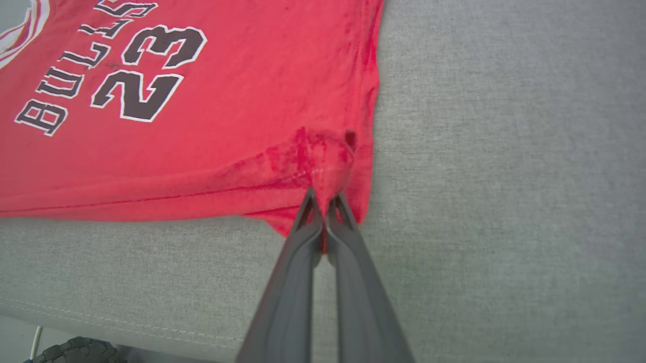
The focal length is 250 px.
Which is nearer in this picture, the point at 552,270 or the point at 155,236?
the point at 552,270

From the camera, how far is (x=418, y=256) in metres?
0.134

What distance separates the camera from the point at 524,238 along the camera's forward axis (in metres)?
0.129

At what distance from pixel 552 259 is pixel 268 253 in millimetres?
156

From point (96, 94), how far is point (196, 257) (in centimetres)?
16.7

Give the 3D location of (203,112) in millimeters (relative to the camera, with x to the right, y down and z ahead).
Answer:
(-86, -48, 177)

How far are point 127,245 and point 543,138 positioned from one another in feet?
0.893

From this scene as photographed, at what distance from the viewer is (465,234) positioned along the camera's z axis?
13.4 cm

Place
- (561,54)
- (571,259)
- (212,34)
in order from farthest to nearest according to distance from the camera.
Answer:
(212,34) → (561,54) → (571,259)

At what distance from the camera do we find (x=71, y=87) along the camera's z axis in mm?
205

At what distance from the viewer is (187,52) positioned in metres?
0.197

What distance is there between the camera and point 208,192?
15.6cm

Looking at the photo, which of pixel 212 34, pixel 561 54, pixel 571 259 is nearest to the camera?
pixel 571 259

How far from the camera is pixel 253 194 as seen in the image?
150 millimetres

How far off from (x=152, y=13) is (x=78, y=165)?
15.5 centimetres

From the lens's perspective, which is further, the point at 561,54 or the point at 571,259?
the point at 561,54

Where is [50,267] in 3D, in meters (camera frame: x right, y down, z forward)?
(-0.198, 0.066, 0.168)

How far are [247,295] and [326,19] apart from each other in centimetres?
20.3

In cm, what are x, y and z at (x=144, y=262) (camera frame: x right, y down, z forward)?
(-11.7, 5.6, 16.0)

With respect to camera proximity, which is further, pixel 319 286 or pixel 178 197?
pixel 178 197

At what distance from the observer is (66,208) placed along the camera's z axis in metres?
0.171

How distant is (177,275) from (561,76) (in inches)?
10.92

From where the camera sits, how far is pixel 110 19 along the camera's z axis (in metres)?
0.229
